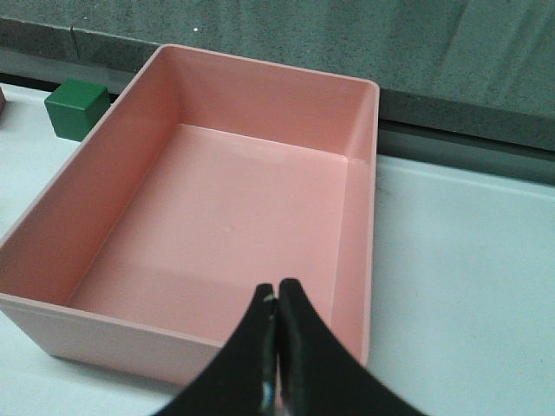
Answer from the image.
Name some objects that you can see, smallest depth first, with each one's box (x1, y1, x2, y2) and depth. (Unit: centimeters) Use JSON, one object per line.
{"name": "green cube block", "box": [44, 79, 110, 141], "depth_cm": 46.5}
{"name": "pink plastic bin", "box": [0, 45, 379, 384], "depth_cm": 47.6}

